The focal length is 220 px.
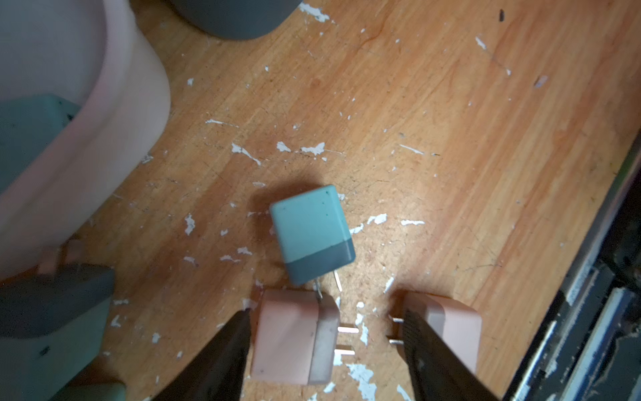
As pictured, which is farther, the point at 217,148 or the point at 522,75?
the point at 522,75

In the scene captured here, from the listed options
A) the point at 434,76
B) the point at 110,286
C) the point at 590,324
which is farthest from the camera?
the point at 590,324

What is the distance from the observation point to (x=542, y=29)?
0.20 m

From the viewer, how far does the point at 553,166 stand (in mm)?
197

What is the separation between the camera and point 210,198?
0.454 feet

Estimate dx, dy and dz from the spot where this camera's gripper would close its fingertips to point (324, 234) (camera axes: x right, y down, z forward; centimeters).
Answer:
(0.0, -2.9, 3.1)

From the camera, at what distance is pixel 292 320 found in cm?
12.2

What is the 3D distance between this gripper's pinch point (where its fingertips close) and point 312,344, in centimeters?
4.0

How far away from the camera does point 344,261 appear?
0.13m

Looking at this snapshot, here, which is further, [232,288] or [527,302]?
[527,302]

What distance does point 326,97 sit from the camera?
0.508 ft

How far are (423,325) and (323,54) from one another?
0.16 meters

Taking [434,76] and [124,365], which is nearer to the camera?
[124,365]

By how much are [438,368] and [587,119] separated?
275 millimetres

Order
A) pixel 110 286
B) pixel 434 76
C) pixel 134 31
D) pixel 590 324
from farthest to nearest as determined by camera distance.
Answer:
pixel 590 324, pixel 434 76, pixel 110 286, pixel 134 31

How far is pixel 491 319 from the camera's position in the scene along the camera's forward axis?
0.594 feet

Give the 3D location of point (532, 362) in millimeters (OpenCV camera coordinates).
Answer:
(180, 137, 194)

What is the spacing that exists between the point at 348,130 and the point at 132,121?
117 mm

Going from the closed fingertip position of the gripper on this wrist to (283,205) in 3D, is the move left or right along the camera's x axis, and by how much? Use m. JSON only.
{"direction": "left", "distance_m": 0.022}

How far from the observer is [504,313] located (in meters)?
0.18

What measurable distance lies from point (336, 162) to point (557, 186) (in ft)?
0.66

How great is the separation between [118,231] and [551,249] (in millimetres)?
324

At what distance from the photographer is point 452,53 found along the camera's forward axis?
0.18m

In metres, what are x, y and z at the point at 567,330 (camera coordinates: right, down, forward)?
(0.220, 0.116, 0.203)

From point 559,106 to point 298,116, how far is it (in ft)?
0.76

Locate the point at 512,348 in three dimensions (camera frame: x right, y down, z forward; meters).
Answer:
(0.156, 0.119, 0.185)

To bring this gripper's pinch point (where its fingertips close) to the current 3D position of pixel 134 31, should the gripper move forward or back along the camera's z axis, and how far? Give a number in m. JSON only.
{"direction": "back", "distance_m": 0.018}
